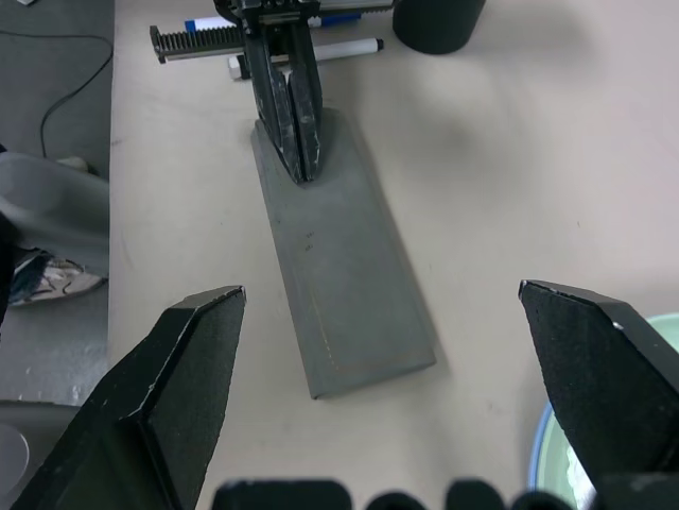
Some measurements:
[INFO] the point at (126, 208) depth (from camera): 24.0 centimeters
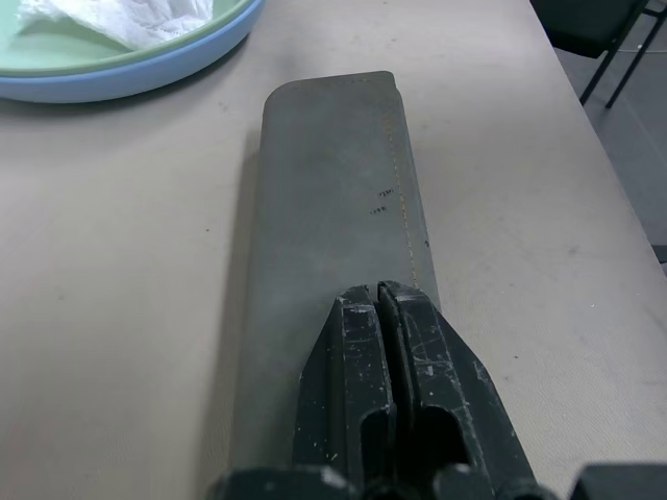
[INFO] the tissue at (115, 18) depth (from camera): 19.9 centimeters
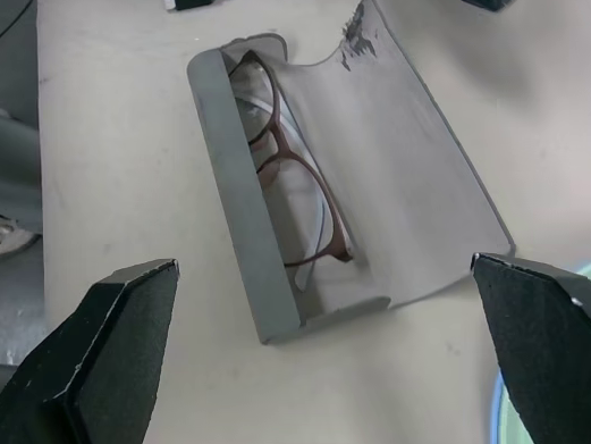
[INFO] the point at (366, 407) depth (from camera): 19.0 centimeters
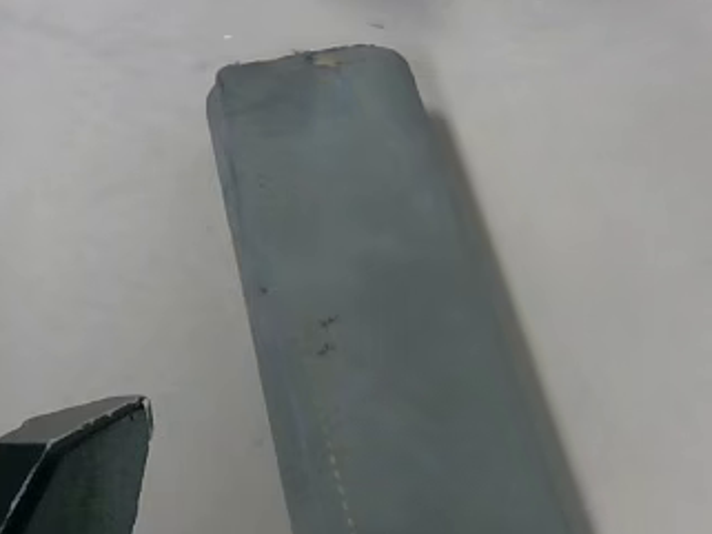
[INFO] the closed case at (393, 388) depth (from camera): 20.4 centimeters
